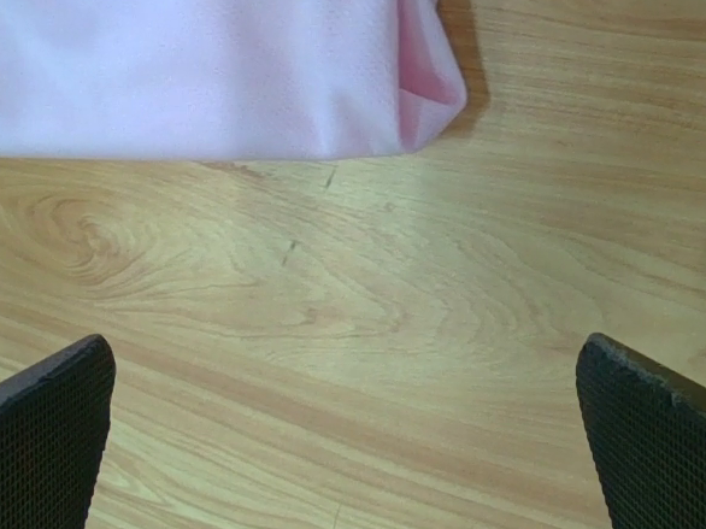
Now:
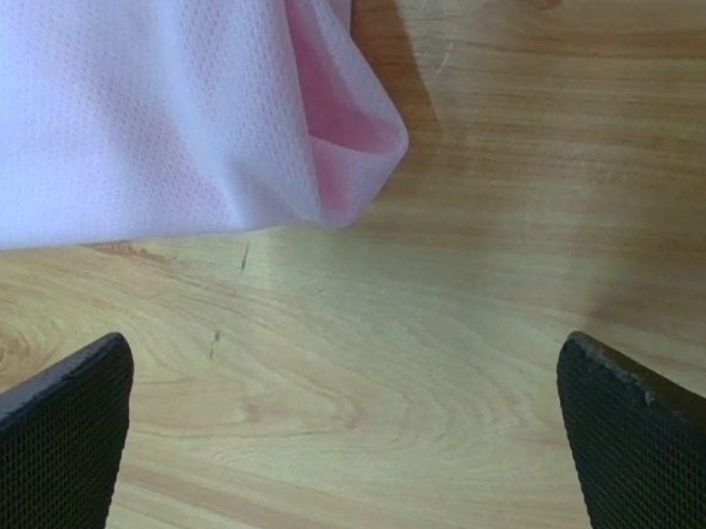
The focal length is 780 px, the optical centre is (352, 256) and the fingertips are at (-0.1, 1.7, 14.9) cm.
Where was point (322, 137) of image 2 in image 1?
[405, 87]
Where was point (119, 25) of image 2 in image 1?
out of view
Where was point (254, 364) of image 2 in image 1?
[321, 271]
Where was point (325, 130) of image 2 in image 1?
[408, 82]
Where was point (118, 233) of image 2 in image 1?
[224, 151]
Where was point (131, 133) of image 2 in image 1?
[255, 68]
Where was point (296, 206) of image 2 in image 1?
[375, 141]
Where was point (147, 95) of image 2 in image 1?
[277, 39]
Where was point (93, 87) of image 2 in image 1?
[236, 27]
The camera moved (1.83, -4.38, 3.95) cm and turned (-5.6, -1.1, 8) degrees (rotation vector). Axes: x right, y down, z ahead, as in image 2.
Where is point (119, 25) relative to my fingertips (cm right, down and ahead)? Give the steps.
In image 1: out of view, so can't triangulate
Estimated depth ≈ 14.2 cm
Right of the camera = (x - centre x) * depth / focal length = (119 - 352) * 14.2 / 780 = -4.2 cm
Down from the camera = (y - centre y) * depth / focal length = (25 - 256) * 14.2 / 780 = -4.2 cm
From the fingertips = (right, down, depth) - fingertips = (-4.2, -4.2, 14.2) - (-0.1, 1.7, 14.9) = (-4.1, -5.9, -0.7) cm
Between the fingers? no
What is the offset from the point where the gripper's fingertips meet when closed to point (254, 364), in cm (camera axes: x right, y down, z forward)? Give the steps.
In image 1: (321, 271)
Lens distortion: small
Corrected for the turn = (321, 271) rotated by (5.6, 1.1, -8) degrees = (333, 198)
Parallax in y = 198 - 364 = -166 px
Pixels from centre = 198 - 256 = -58 px
Depth = (focal length * move down - pixels from centre * move ahead) / parallax = (780 * (-4.38) - (-58) * 3.95) / (-166) = (-3416.4 - (-229.1)) / (-166) = -3187.3 / (-166) = 19.2 cm
Right of the camera = (x - centre x) * depth / focal length = (254 - 352) * 19.2 / 780 = -2.4 cm
Down from the camera = (y - centre y) * depth / focal length = (364 - 256) * 19.2 / 780 = 2.7 cm
From the fingertips = (right, down, depth) - fingertips = (-2.4, 2.7, 19.2) - (-0.1, 1.7, 14.9) = (-2.3, 1.0, 4.3) cm
Between the fingers? no
